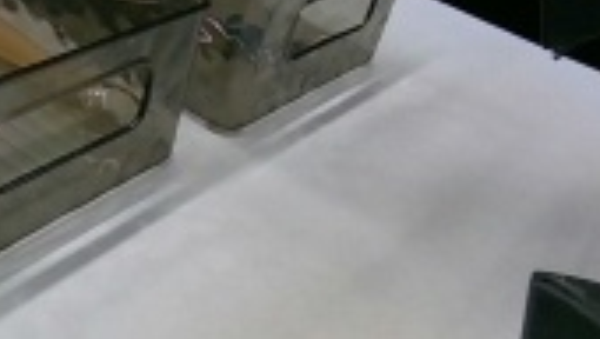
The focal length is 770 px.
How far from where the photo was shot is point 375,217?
0.359 meters

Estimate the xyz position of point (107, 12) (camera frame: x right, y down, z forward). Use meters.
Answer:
(-0.087, -0.071, 0.346)

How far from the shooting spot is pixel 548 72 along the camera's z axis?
1.798 feet

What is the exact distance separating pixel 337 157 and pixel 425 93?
10.7cm

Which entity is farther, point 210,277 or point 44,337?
point 210,277

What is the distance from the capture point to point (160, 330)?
10.47 inches

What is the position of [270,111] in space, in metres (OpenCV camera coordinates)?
(-0.017, -0.029, 0.405)

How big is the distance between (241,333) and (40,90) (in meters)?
0.112

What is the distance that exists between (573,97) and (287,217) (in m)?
0.261

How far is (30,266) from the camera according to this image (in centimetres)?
27.2

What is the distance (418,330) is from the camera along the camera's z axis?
0.305m

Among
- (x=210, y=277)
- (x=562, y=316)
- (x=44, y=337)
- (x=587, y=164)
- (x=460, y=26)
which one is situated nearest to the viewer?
(x=562, y=316)

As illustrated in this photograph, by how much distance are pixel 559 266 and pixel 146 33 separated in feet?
0.704

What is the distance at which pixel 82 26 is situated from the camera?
0.357 metres

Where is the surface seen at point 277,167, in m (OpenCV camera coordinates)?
(-0.012, 0.000, 0.371)

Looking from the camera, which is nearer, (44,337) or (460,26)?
(44,337)

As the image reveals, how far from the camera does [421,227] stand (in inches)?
14.26

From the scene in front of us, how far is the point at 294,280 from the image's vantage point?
309 mm

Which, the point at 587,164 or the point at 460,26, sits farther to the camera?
the point at 460,26

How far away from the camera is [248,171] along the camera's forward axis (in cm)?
36.2

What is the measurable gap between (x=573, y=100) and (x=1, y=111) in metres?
0.388

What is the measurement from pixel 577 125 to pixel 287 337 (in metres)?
0.282

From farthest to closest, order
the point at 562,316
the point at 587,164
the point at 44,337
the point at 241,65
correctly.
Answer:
the point at 587,164 > the point at 241,65 > the point at 44,337 > the point at 562,316
